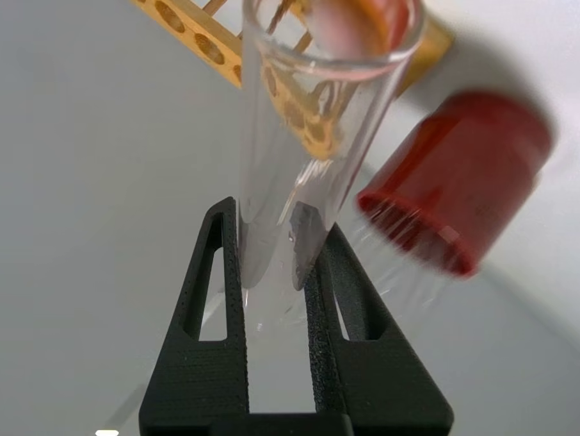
1. Check the length of the red cup. [m] Format: JSON
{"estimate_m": 0.110}
2. Give me the width of the red cup, please. [m] Format: JSON
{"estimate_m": 0.073}
3. Along the viewing direction, how far away is the red cup? [m] Format: JSON
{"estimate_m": 0.218}
